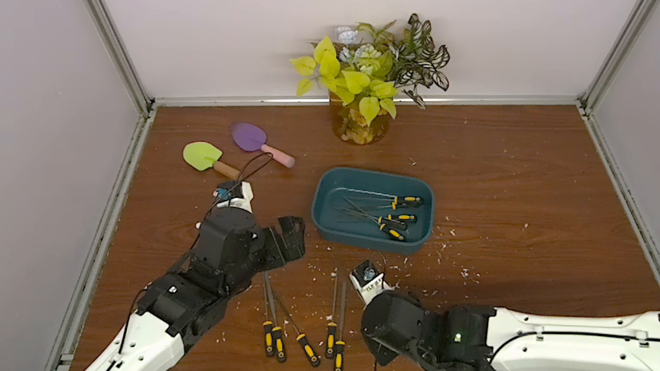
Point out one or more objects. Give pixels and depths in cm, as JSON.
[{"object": "file tool", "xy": [405, 200], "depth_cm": 101.0}, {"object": "teal plastic storage box", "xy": [380, 214], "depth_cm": 100.9}, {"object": "purple toy shovel", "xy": [249, 137], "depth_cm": 117.1}, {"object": "amber vase with plants", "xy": [360, 108], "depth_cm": 96.5}, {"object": "green toy shovel", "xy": [201, 156], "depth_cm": 113.4}]
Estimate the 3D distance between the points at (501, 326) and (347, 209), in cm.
51.5
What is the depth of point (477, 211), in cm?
102.2
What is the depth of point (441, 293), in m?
0.909
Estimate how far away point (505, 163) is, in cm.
112.4
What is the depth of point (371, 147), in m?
1.152
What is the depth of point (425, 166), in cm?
111.1
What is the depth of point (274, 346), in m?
0.837
